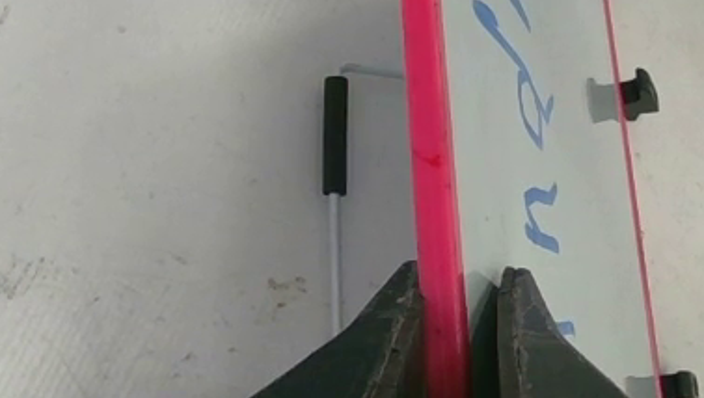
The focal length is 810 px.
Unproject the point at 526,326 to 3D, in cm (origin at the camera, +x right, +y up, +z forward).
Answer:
(2.4, -1.7, 10.8)

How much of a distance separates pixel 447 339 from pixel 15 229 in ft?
0.791

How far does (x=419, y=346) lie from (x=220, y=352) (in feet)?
0.749

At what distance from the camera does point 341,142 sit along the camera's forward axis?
1.192 feet

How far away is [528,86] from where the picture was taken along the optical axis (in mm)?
192

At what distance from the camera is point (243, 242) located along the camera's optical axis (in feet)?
1.123

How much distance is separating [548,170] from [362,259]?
0.165 m

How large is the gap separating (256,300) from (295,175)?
0.056 m

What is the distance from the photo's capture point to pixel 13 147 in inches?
12.85

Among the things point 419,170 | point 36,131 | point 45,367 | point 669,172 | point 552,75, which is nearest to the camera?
point 419,170

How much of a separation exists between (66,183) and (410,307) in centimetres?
24.1

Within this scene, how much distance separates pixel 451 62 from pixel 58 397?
0.751 feet

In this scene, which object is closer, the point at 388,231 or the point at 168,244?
the point at 168,244

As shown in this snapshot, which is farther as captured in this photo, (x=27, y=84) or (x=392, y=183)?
(x=392, y=183)

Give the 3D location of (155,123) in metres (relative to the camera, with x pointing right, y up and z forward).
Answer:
(-0.077, 0.031, 0.345)

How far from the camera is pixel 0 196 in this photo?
1.053 ft

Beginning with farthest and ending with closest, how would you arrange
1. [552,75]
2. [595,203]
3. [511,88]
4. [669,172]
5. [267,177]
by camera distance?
1. [669,172]
2. [267,177]
3. [595,203]
4. [552,75]
5. [511,88]

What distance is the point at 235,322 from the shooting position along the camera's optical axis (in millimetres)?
333

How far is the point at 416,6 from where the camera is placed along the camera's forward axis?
0.137 m

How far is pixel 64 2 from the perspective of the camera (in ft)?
1.137

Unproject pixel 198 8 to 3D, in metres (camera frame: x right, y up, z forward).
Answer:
(-0.064, 0.082, 0.363)

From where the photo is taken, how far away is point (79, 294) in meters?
0.320

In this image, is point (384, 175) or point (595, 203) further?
point (384, 175)
